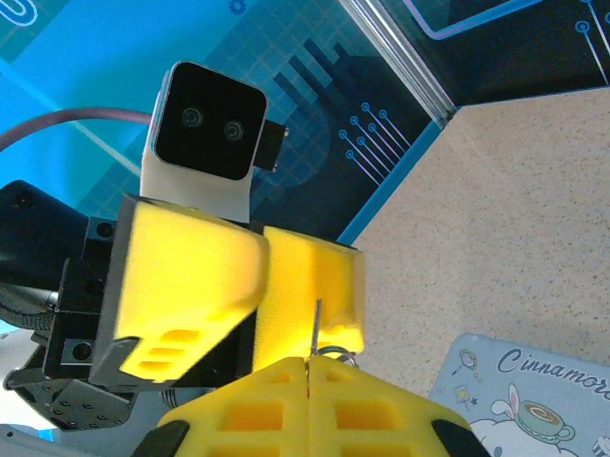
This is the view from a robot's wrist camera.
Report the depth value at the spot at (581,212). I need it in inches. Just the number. 17.2
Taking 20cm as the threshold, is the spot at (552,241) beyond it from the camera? Yes
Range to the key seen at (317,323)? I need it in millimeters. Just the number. 102
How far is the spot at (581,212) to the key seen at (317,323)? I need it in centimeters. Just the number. 45.6
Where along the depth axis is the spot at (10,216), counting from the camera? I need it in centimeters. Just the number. 18.6
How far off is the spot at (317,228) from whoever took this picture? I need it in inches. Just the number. 31.6
